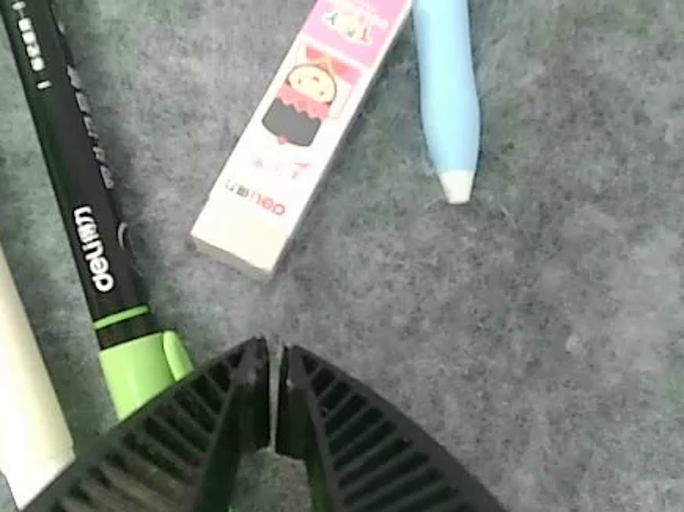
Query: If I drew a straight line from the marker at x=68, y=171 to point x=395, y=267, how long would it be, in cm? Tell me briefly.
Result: roughly 6.4 cm
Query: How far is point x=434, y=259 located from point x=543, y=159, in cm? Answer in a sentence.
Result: My estimate is 3.2 cm.
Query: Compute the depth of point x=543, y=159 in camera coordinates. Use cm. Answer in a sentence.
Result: I'd say 14.8 cm.
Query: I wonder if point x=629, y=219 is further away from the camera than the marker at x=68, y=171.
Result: Yes
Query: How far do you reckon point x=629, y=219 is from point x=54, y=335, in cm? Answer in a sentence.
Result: I'd say 11.8 cm.
